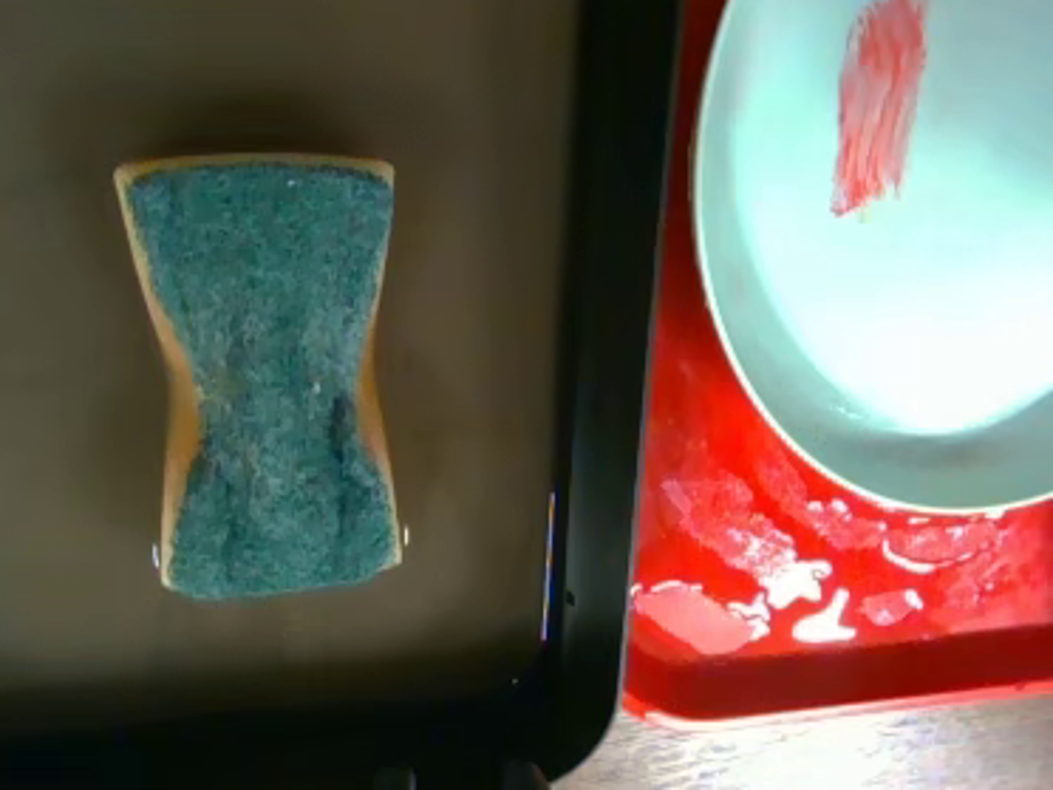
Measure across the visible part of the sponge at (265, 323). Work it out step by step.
Physical size ≈ 9.0 cm
Endpoints: (253, 158), (287, 593)
Size in the image = √((287 − 253)² + (593 − 158)²) = 436 px
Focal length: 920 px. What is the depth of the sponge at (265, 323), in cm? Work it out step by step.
Distance from the camera = focal length × physical size / size in the image = 920 × 9.0 / 436 = 19.0 cm
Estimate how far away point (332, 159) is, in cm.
18.4
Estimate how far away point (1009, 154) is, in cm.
23.7
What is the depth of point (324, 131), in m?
0.20
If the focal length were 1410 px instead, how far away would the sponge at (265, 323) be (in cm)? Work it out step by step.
Distance from the camera = focal length × physical size / size in the image = 1410 × 9.0 / 436 = 29.1 cm
